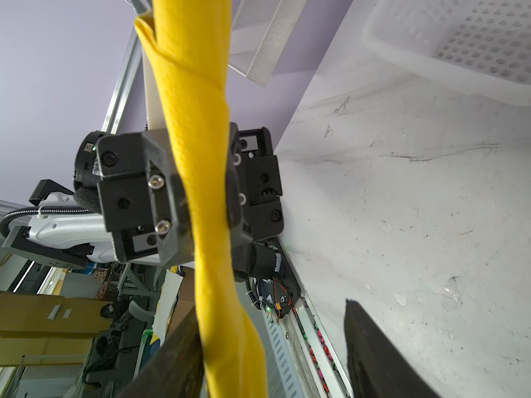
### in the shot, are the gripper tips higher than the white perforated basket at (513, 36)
no

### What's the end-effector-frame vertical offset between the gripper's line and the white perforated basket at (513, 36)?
0.099 m up

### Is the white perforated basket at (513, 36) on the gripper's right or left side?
right

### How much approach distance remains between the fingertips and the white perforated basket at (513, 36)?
about 0.244 m

